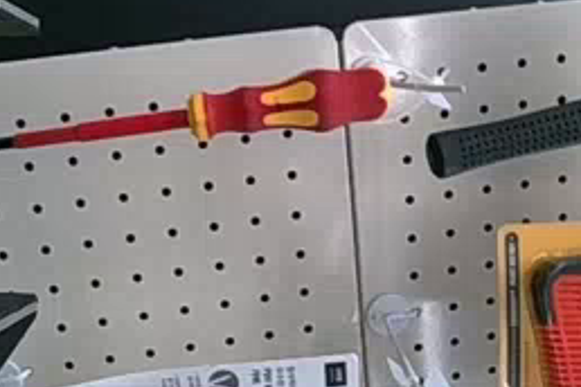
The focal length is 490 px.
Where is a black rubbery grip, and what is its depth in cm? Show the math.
Pixel: (552, 127)
Edge pixels: (547, 109), (557, 147)
Apparent span = sqrt((557 - 547)^2 + (147 - 109)^2) = 39 px
Physical span ≈ 2.1 cm
Depth = focal length * physical span / apparent span = 490 * 2.1 / 39 = 26.4 cm
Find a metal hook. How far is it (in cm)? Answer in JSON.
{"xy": [451, 91], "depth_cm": 23.8}
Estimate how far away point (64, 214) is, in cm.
33.0
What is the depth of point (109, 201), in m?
0.331
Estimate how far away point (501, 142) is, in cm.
26.2
